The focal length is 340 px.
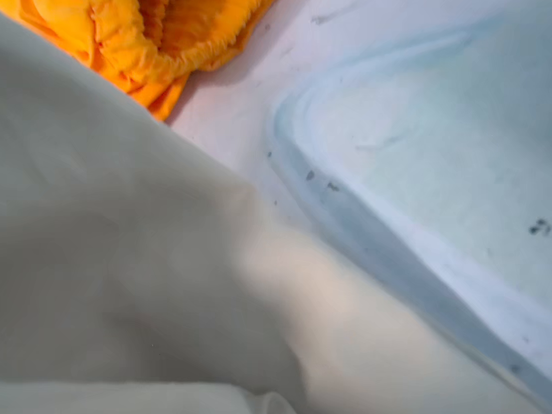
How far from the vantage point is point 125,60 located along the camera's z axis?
137 mm

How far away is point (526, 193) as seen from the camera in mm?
104

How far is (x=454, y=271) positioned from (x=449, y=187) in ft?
0.07

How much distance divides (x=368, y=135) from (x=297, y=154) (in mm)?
23

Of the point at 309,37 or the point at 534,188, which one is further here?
the point at 309,37

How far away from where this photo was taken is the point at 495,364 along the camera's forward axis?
3.56 inches

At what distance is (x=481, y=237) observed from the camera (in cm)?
10.2

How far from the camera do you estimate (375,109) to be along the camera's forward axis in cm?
12.5

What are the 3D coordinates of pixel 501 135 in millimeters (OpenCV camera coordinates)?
(60, -18, 111)

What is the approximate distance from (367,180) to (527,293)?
1.85 inches

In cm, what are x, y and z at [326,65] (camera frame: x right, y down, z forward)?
(1.7, -4.8, 13.7)

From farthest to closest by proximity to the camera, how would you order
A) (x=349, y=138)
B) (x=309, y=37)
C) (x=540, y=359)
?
1. (x=309, y=37)
2. (x=349, y=138)
3. (x=540, y=359)

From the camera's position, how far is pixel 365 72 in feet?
0.43

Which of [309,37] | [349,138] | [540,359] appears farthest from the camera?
[309,37]

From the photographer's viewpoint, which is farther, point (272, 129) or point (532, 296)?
point (272, 129)

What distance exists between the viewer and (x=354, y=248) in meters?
0.11

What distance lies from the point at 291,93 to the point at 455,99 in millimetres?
52

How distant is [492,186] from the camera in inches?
4.19

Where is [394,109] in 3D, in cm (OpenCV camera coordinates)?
(3.6, -2.9, 12.3)

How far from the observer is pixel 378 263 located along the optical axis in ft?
0.35

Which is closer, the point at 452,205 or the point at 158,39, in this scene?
the point at 452,205

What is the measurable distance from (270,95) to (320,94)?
19 millimetres
